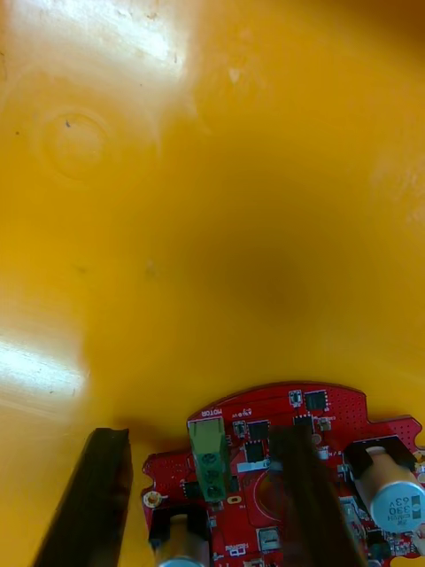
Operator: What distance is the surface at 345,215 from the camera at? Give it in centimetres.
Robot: The depth is 8.7 cm.
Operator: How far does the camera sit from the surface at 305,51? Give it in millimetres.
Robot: Looks like 75 mm.
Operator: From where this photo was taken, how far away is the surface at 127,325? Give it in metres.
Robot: Estimated at 0.096 m.
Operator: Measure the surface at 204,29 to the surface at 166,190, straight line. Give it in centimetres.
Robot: Roughly 3.5 cm in a straight line.
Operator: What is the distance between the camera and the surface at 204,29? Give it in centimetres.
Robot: I'd say 7.3 cm.
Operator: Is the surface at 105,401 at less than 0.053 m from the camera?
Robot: no
